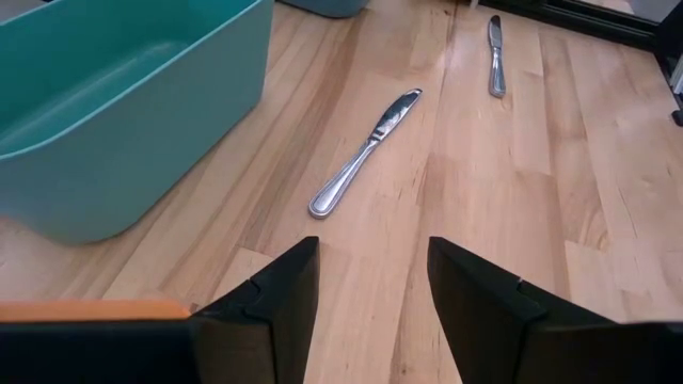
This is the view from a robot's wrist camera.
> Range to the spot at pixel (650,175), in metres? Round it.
0.38 metres
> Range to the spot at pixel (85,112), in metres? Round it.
0.32 metres
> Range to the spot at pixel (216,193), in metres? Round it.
0.29 metres
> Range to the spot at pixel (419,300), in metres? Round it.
0.26 metres
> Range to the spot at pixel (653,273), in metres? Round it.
0.31 metres
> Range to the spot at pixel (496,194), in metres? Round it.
0.33 metres
